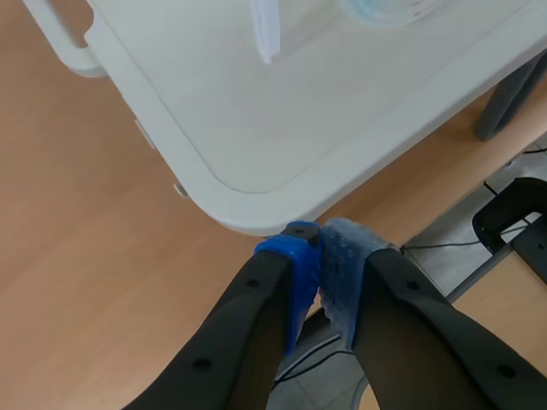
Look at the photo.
What is the distance between the camera and the black clamp at [524, 197]? (in cm) Number only. 44.2
Depth to the spot at pixel [390, 384], please. (in cm) Number only. 9.1
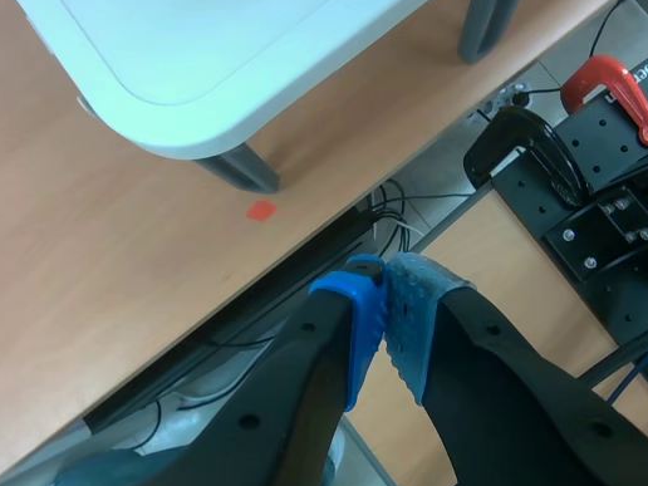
What is the distance between the camera and the red clamp at [613, 87]? (in cm) Number only. 43.4
Depth to the spot at pixel [538, 465], please. (in cm) Number only. 6.9
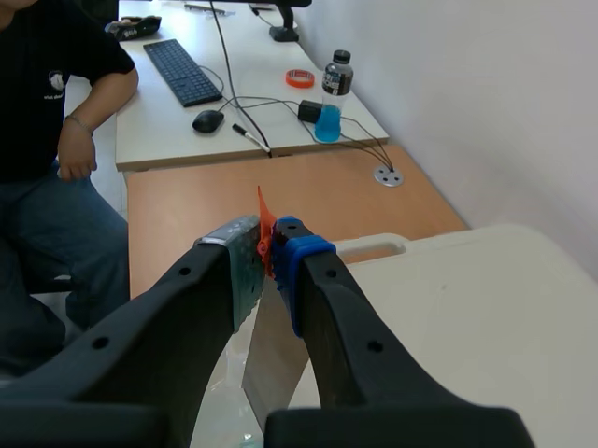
What is the distance between the camera and the orange handle at [263, 221]? (in cm) Number only. 12.7
Depth to the spot at pixel [333, 322], please. (in cm) Number only. 7.3
